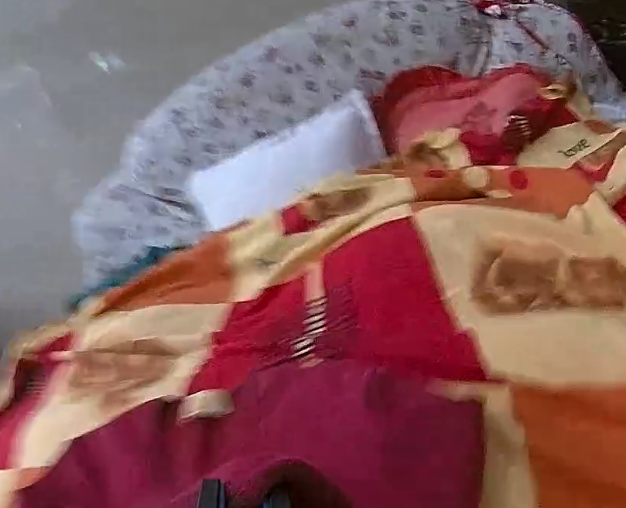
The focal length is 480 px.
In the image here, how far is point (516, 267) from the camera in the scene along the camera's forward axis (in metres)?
0.42

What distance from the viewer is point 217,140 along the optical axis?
1.02 meters

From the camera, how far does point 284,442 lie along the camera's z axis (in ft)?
0.90

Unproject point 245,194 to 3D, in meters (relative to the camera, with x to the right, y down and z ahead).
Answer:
(-0.129, -0.120, 0.934)

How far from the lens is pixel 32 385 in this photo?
654 mm

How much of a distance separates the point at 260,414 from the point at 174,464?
3.37 inches

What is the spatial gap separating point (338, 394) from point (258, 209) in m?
0.66

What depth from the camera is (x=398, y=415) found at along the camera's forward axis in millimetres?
255

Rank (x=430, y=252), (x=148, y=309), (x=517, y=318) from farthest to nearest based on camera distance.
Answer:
(x=148, y=309) > (x=430, y=252) > (x=517, y=318)

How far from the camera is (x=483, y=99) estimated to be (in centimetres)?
82.8

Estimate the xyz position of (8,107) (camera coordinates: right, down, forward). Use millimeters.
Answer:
(-947, -543, 1281)

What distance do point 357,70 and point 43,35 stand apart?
0.97 meters

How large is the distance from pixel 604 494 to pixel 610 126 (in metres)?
0.72

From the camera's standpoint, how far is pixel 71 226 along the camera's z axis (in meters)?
1.43

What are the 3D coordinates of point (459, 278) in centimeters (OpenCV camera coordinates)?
(13.5, 1.8, 42.5)

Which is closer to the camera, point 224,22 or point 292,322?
point 292,322

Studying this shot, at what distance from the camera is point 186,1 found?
3.805 feet

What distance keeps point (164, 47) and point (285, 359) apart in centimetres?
112.9

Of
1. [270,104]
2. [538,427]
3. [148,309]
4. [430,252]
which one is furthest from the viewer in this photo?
[270,104]

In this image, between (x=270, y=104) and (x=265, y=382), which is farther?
(x=270, y=104)

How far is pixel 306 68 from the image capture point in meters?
0.96

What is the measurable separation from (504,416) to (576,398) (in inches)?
1.90
